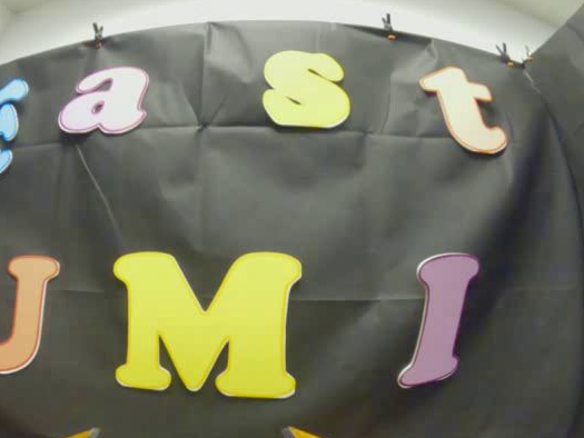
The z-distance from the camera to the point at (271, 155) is 27.9 inches.
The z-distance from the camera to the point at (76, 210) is 25.3 inches.
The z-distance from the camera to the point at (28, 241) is 23.6 inches.
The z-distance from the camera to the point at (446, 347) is 24.4 inches.
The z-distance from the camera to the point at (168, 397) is 21.8 inches.
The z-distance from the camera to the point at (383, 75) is 32.2 inches.
